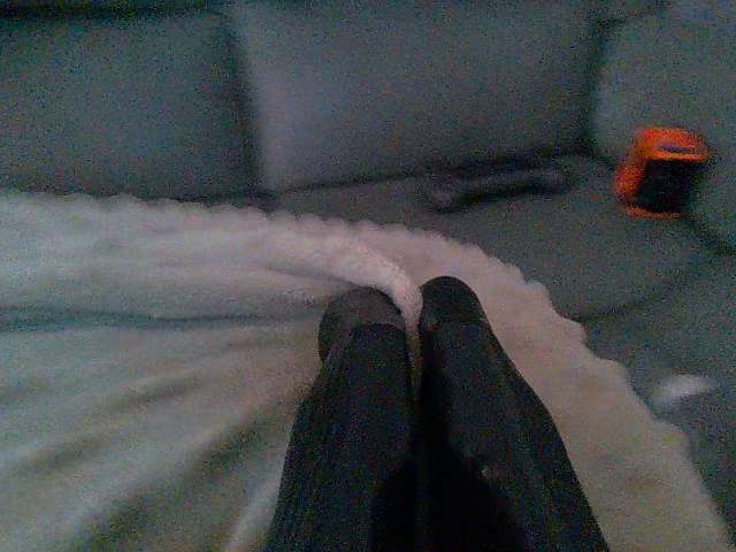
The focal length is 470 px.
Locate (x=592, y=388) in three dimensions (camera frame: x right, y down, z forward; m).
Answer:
(0.050, 0.026, 0.103)

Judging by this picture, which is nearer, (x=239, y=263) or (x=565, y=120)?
(x=239, y=263)

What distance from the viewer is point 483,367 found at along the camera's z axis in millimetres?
68

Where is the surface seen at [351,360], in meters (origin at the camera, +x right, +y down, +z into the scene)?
(-0.003, 0.013, 0.067)

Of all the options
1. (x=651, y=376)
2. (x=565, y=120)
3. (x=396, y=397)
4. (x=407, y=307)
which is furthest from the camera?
(x=565, y=120)

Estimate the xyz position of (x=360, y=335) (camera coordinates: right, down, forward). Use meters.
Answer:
(-0.001, 0.010, 0.072)

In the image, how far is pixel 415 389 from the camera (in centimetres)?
7.9

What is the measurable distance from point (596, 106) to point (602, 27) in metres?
0.14

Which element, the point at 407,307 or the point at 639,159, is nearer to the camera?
the point at 407,307

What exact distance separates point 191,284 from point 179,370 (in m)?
0.02

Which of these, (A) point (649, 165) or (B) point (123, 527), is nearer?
(B) point (123, 527)

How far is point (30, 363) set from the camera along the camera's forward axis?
0.09 meters

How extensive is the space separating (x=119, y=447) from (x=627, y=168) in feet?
2.31

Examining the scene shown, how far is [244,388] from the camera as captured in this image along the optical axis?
9.1 cm

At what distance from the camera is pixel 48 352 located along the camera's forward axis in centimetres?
9.6

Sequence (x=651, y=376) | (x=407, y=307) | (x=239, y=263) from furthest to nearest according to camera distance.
(x=651, y=376), (x=239, y=263), (x=407, y=307)

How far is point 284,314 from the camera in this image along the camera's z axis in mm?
103

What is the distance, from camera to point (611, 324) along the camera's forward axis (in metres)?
0.50

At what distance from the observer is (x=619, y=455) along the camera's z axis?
8.7 centimetres

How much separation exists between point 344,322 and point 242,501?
0.110 feet

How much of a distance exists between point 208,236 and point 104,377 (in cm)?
4.3

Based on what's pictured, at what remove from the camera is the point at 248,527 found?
73mm

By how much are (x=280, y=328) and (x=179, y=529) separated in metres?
0.04
